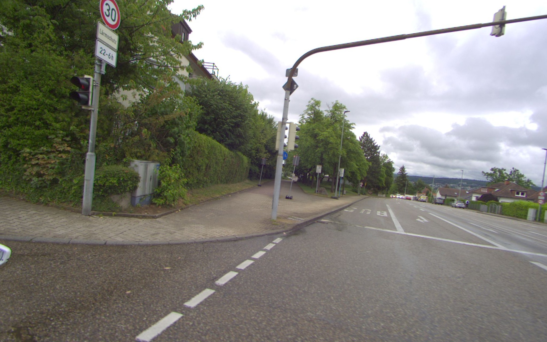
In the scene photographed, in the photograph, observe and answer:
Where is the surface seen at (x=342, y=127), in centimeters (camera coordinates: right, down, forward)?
(721, -529, 3014)

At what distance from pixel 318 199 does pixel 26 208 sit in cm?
2067

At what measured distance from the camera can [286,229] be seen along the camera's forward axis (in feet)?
26.2

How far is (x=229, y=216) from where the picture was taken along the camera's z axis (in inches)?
348

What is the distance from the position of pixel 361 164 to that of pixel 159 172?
4635 cm

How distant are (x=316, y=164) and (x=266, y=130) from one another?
792 centimetres

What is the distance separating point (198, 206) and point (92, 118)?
4.06 m

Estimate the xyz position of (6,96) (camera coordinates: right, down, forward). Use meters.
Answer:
(-6.06, -1.80, 6.36)

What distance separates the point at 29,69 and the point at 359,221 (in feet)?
40.2

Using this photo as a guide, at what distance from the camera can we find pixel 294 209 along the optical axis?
13604 millimetres

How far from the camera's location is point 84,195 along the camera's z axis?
592cm

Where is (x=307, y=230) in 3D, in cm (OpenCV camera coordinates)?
(101, 154, 870)

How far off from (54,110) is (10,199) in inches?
84.6

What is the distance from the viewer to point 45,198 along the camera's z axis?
6151mm

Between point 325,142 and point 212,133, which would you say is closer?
point 212,133

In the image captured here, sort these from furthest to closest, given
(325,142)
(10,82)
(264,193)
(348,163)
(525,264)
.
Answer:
(348,163), (325,142), (264,193), (525,264), (10,82)

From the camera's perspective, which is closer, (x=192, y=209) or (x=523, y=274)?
(x=523, y=274)

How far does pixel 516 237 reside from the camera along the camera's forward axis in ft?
44.4

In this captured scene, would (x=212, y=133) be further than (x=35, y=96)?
Yes

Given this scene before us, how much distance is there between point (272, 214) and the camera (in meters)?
10.7

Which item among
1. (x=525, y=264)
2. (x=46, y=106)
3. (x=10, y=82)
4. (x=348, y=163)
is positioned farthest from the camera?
(x=348, y=163)

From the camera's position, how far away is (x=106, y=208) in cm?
619

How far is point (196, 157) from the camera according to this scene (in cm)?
1075
